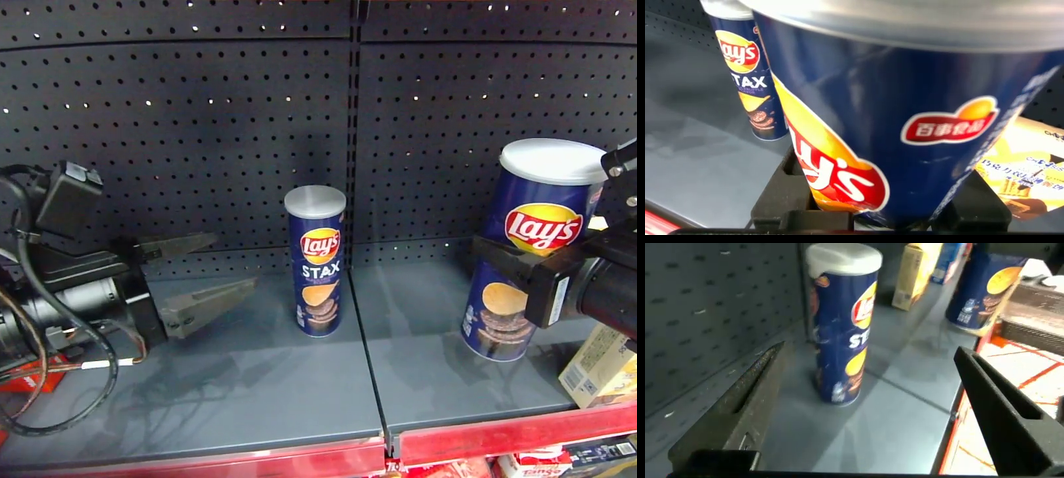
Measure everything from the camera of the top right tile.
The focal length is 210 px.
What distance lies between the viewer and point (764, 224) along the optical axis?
0.235ft

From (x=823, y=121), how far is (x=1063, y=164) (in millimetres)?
269

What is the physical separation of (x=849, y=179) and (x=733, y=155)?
33.3 centimetres

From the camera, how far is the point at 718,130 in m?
0.365

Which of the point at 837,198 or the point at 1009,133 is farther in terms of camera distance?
the point at 1009,133

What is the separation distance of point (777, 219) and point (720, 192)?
11.09 inches

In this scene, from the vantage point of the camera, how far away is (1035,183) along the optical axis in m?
0.234

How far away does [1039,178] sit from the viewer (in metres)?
0.228

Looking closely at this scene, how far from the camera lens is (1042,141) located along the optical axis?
0.202 m

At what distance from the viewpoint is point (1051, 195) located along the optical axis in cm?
23.8

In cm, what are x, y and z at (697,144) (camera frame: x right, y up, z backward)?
(-25.1, -4.5, -34.1)

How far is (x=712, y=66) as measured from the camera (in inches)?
19.04

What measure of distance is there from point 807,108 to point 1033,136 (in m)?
0.240

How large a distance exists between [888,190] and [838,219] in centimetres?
2.1

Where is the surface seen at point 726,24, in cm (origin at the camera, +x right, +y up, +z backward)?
(-13.2, 9.6, -22.0)

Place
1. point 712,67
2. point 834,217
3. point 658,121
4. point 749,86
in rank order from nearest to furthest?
point 834,217
point 749,86
point 658,121
point 712,67

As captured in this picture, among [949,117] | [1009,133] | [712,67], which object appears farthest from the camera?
[712,67]

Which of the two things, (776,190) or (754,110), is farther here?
(754,110)

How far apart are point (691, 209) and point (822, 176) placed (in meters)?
0.309

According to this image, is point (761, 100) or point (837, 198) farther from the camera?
point (761, 100)

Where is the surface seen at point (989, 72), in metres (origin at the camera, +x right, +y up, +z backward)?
(0.024, 0.008, -0.038)

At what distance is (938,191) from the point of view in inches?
2.48

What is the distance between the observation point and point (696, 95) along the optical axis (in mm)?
418
